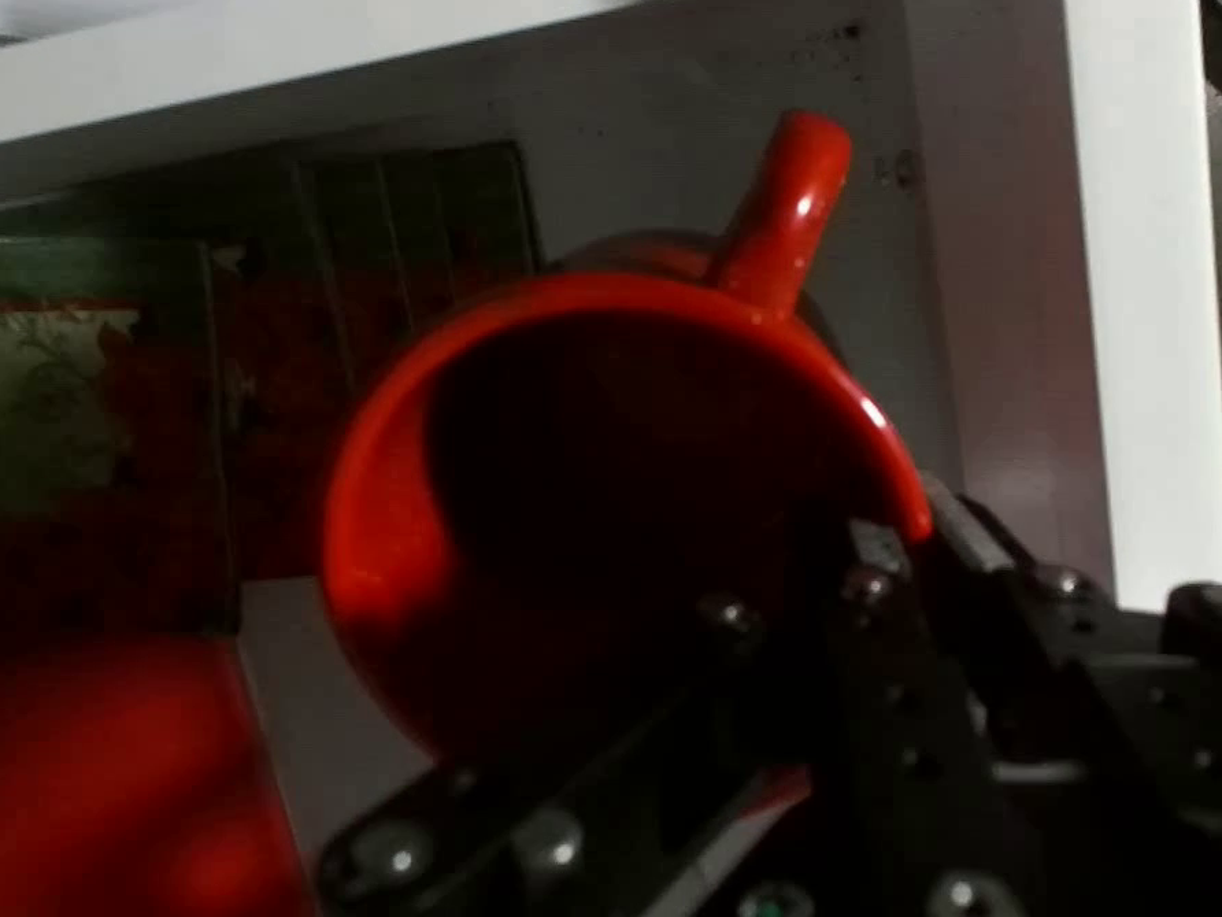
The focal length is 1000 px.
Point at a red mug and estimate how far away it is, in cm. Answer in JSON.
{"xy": [595, 439], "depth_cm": 21.0}
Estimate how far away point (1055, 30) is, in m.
0.14
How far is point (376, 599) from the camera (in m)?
0.16
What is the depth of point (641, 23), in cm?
20.0
